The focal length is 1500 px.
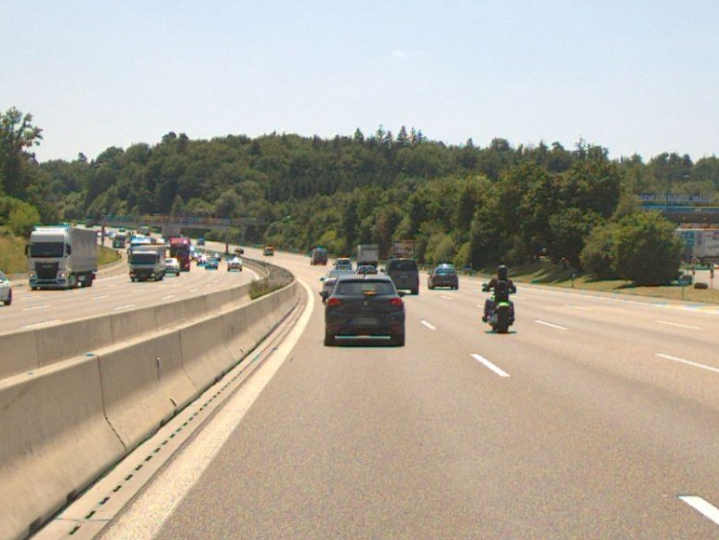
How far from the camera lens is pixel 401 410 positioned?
54.4 ft

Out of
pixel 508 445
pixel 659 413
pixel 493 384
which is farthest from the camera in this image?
pixel 493 384

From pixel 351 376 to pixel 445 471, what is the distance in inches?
407

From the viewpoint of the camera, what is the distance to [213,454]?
12.5 meters

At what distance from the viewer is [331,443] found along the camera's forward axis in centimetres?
1342

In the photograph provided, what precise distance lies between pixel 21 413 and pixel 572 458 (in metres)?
4.97

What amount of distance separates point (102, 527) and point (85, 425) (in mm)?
2346

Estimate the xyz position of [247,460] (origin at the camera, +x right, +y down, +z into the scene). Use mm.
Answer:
(-904, 1461, 12136)

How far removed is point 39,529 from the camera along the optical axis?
8.94 m

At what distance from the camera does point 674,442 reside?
13.6 metres

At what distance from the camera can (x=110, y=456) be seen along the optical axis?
11.5 meters

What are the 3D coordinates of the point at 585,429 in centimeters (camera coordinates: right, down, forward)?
(222, 149, 1473)

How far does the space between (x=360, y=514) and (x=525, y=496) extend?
4.53 ft

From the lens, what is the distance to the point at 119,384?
42.9 ft

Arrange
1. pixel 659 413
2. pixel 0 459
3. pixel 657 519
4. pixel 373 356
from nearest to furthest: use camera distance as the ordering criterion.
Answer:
1. pixel 0 459
2. pixel 657 519
3. pixel 659 413
4. pixel 373 356

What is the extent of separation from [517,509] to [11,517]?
327 cm

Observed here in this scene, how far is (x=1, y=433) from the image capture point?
28.5 ft

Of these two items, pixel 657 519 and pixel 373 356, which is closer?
pixel 657 519

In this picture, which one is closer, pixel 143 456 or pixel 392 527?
pixel 392 527

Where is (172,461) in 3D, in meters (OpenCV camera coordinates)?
(-1.50, 1.46, 12.08)

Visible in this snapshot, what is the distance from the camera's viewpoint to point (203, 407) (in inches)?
668

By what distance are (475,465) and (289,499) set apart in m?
2.27

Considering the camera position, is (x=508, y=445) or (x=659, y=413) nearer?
(x=508, y=445)
